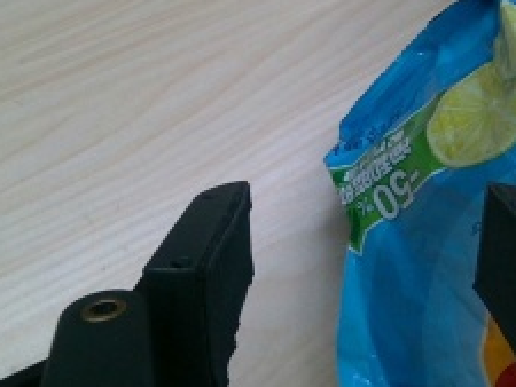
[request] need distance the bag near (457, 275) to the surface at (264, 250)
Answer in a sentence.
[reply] A straight line from the bag near (457, 275) to the surface at (264, 250) would be 92mm long.
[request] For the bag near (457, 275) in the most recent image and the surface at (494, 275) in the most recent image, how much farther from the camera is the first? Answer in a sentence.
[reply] The depth of the bag near (457, 275) in the most recent image minus the depth of the surface at (494, 275) in the most recent image comes out to 46mm.
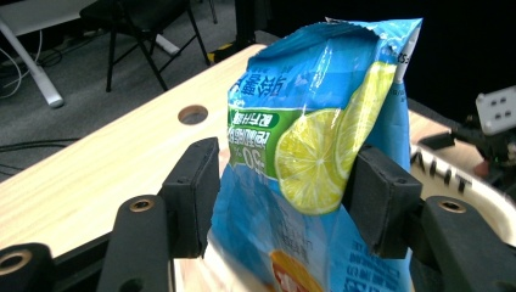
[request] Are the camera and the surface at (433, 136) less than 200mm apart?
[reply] no
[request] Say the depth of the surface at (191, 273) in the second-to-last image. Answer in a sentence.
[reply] Relative to the camera, the surface at (191, 273) in the second-to-last image sits at a depth of 75mm.
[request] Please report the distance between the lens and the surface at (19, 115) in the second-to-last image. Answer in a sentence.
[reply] The camera's distance to the surface at (19, 115) in the second-to-last image comes out to 257mm.
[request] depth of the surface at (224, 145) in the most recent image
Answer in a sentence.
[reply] The distance between the lens and the surface at (224, 145) in the most recent image is 392mm.
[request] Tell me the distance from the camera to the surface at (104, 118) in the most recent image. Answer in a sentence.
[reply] Along the camera's viewing axis, the surface at (104, 118) in the most recent image is 1386mm out.
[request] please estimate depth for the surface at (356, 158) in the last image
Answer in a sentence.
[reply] Measured from the camera, the surface at (356, 158) in the last image is 90mm away.
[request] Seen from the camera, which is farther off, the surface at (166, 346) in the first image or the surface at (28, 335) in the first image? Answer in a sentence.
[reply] Of the pair the surface at (166, 346) in the first image and the surface at (28, 335) in the first image, the one farther out is the surface at (28, 335) in the first image.
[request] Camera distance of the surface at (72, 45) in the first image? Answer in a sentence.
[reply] From the lens, the surface at (72, 45) in the first image is about 278mm away.
